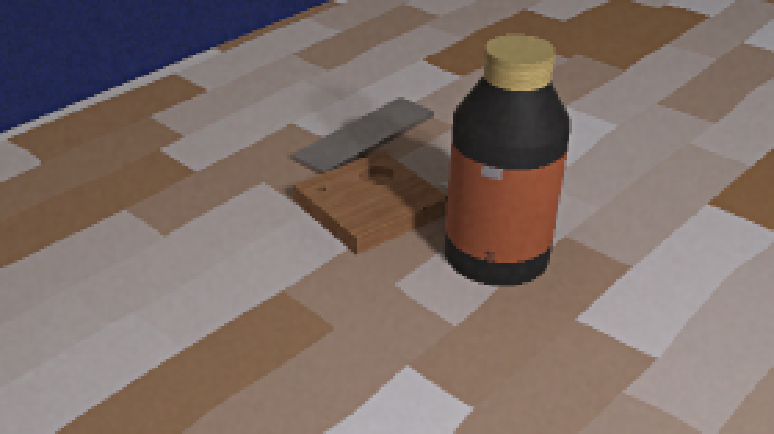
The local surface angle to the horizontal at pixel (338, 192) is 0 deg.
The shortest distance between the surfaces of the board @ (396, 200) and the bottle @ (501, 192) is 0.5in.
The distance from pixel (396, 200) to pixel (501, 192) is 3.3in.
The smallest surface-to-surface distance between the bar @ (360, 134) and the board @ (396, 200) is 0.4in.
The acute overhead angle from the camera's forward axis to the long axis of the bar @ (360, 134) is 41 deg.
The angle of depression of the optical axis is 35 deg.
